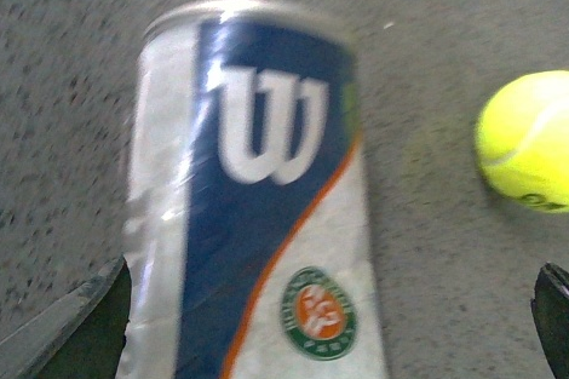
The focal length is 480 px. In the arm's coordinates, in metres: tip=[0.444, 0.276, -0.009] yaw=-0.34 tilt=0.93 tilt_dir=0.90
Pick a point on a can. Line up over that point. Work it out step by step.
Can: pixel (252, 354)
Where the gripper would land: (253, 290)
Offset right in the picture ≈ 0.001 m
Offset up in the picture ≈ -0.017 m
Picture right, in the arm's axes = (cos(yaw), sin(yaw)) = (cos(-0.34), sin(-0.34)) = (0.943, -0.333)
Picture up, in the arm's axes = (-sin(yaw), cos(yaw)) = (0.333, 0.943)
Move = offset right × picture right + offset up × picture up = 0.001 × (0.943, -0.333) + (-0.017) × (0.333, 0.943) = (-0.005, -0.016) m
New position = tip + move = (0.444, 0.276) + (-0.005, -0.016) = (0.439, 0.260) m
Length of the move = √((-0.005)² + (-0.016)²) = 0.017 m
Lined up before the move (within 0.02 m)? 0.017 < 0.02, so yes
